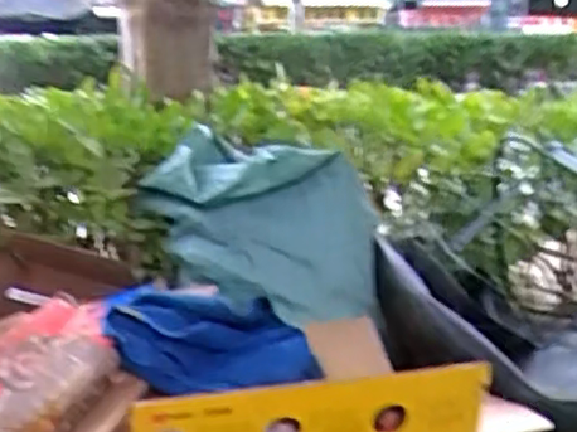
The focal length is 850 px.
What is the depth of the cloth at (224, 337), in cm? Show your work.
Edge pixels: (103, 333), (315, 360)
Physical size: about 23.4 cm
Size in pixels = sqrt((315 - 103)^2 + (360 - 333)^2) = 214 px
Depth = focal length * physical size / size in pixels = 850 * 23.4 / 214 = 92.9 cm
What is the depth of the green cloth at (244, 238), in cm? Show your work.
Edge pixels: (140, 204), (371, 204)
Physical size: about 29.6 cm
Size in pixels = 371 - 140 = 231 px
Depth = focal length * physical size / size in pixels = 850 * 29.6 / 231 = 108.9 cm
